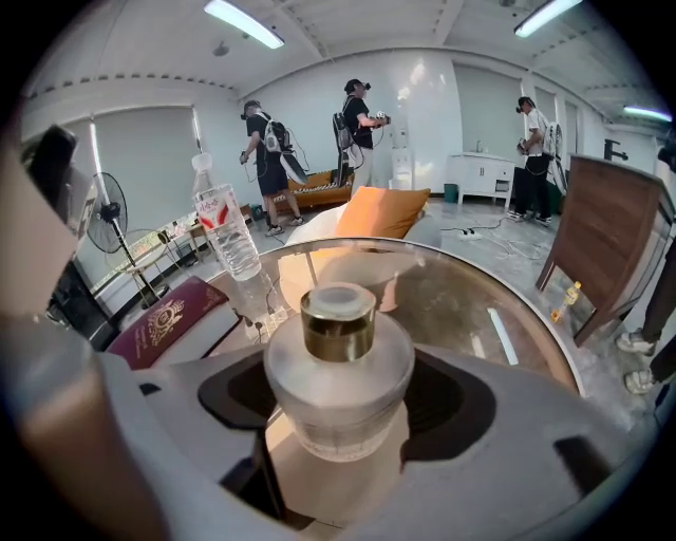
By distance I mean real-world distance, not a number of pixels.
Input: distance between the spot at pixel 247,171 and the spot at pixel 246,191?
Output: About 1.5 feet.
Input: What is the depth value of the spot at pixel 326,150?
Output: About 8.7 feet.
Input: How far into the scene is the spot at pixel 226,210, counting from the camera?
Output: About 0.7 feet.
Input: Find the distance between the spot at pixel 312,143 and the camera.
Output: About 8.6 feet.
Input: Find the real distance, not the image one, between the spot at pixel 221,169 and the spot at pixel 306,196.
Output: About 6.1 feet.
Input: distance between the spot at pixel 312,143 and the spot at pixel 226,210?
Output: About 11.0 feet.
Input: Which of the spot at pixel 221,169 or the spot at pixel 247,171 is the shorter distance from the camera?
Output: The spot at pixel 221,169.
